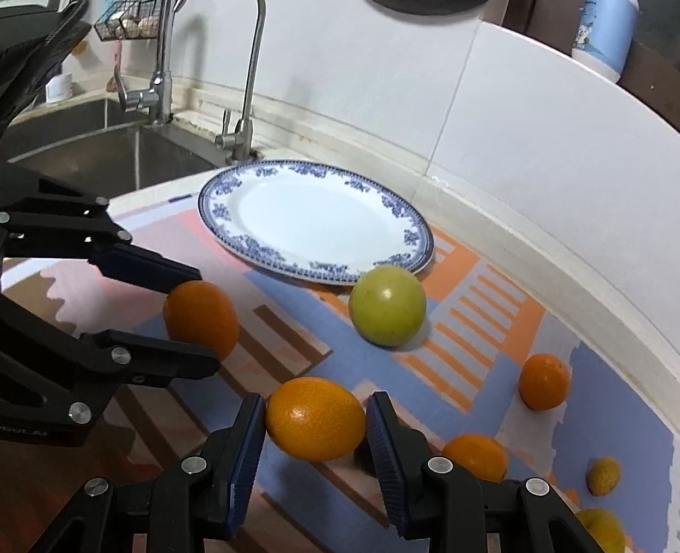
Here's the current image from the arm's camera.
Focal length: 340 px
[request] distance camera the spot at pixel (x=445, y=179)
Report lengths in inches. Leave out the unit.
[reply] 14.4
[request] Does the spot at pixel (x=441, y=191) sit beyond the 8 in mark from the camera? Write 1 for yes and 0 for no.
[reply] 1
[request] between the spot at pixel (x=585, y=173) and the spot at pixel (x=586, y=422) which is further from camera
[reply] spot at pixel (x=585, y=173)
